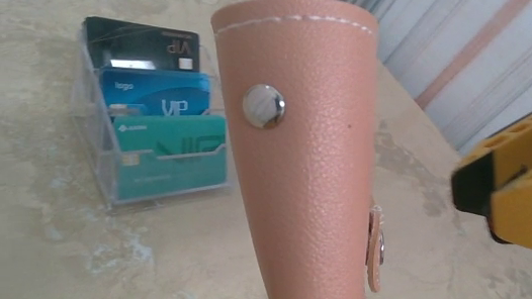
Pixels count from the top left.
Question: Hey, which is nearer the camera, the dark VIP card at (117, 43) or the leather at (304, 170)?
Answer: The leather

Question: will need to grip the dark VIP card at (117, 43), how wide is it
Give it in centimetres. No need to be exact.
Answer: 3 cm

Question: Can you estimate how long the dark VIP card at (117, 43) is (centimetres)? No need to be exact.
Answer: 9 cm

